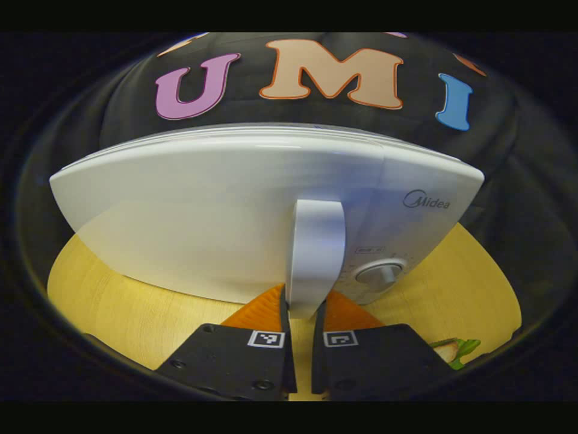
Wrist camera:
Operator: For this image, determine the depth of the door handle seen at [315, 253]. (Unit: inches) Answer in JSON.
Robot: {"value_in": 3.3}
Operator: I'd like to know which is nearer the camera: the microwave seen at [206, 205] or pixel [333, 272]. Answer in JSON.
Robot: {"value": "pixel [333, 272]"}
Operator: Please report the distance between the lens and pixel [312, 213]. (Unit: inches) Answer in JSON.
Robot: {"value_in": 3.6}
Operator: Given pixel [374, 144] and pixel [297, 116], return the one closer to the camera. Answer in JSON.
Robot: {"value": "pixel [374, 144]"}
Operator: Depth of pixel [368, 152] from the viewer, in inches? Answer in JSON.
Robot: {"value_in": 3.2}
Operator: How far back from the lens is pixel [218, 191], in inches? Answer in JSON.
Robot: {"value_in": 3.9}
Operator: I'm wondering how far the door handle seen at [315, 253] is from pixel [182, 108]. (Unit: inches) Answer in JSON.
Robot: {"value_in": 23.0}
